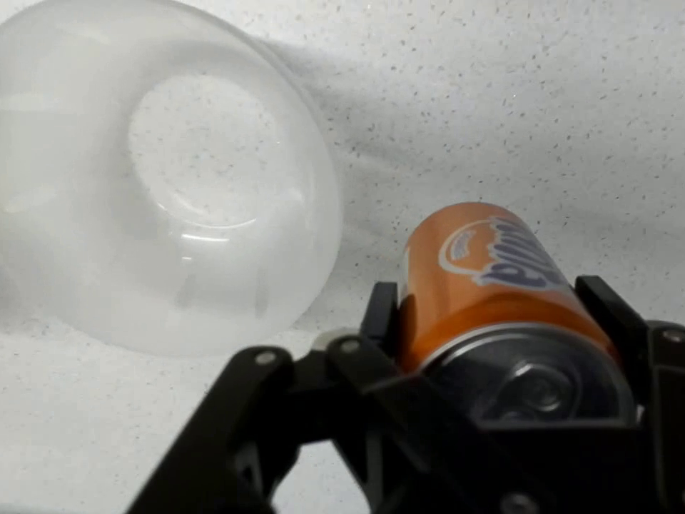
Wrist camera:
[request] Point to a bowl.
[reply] (72, 215)
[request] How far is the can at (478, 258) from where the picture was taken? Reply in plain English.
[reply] That's 148 millimetres.
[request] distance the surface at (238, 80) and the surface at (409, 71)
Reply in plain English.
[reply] It's about 106 millimetres.
